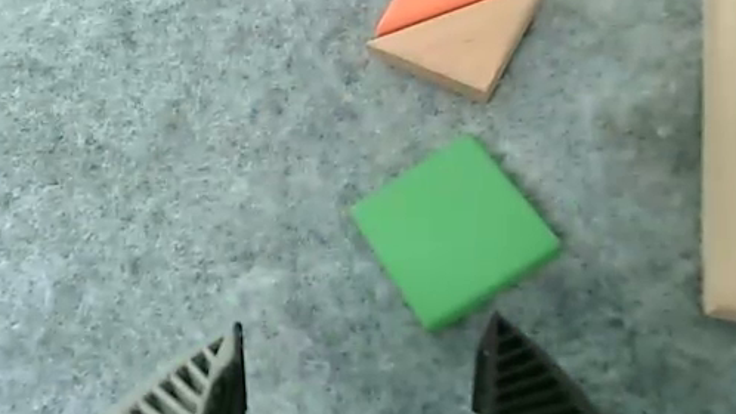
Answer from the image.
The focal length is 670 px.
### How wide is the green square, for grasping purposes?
35 millimetres

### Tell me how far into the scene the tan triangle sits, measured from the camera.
161 millimetres

